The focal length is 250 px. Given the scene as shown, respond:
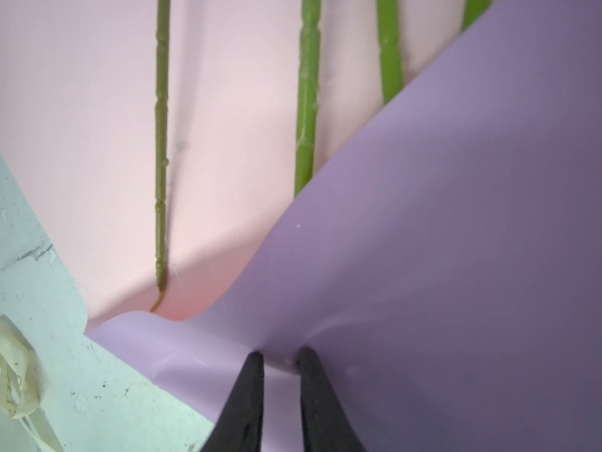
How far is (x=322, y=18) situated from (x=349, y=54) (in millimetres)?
14

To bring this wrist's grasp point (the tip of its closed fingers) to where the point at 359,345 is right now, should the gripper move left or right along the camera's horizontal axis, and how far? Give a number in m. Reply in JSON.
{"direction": "right", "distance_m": 0.028}

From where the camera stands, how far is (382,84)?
75mm

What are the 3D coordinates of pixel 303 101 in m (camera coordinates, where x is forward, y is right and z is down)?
(0.082, 0.000, -0.038)

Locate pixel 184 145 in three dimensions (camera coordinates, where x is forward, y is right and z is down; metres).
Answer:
(0.099, -0.048, -0.031)

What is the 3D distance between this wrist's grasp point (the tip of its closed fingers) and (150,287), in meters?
0.073

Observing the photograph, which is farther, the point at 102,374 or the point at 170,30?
the point at 102,374

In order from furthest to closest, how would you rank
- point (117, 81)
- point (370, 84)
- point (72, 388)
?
point (72, 388) → point (117, 81) → point (370, 84)

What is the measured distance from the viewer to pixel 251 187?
0.307 feet

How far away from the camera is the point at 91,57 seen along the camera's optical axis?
107 millimetres

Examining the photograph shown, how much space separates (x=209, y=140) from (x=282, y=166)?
32mm

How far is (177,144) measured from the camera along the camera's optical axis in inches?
3.94

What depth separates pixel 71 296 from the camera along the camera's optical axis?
0.468 ft

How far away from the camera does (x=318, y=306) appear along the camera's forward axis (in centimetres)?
8.8

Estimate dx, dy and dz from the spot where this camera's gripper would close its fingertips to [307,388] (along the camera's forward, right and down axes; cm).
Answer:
(-1.9, 1.1, -0.3)

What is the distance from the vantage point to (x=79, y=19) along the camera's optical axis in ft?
0.347

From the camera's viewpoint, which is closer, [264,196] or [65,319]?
[264,196]

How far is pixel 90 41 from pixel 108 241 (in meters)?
0.089

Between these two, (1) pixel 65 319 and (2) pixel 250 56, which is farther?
(1) pixel 65 319

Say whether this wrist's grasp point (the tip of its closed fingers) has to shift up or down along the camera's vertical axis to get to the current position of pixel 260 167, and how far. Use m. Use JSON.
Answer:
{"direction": "up", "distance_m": 0.068}

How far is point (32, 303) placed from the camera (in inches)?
6.25

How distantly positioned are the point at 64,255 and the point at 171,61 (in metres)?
0.126

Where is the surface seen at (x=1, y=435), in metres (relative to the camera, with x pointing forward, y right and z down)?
(0.186, -0.241, 0.158)

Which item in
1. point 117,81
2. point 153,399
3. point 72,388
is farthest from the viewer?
point 72,388

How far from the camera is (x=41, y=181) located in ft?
0.442

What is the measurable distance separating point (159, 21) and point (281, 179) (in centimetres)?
7.7

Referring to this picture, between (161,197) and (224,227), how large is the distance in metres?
0.034
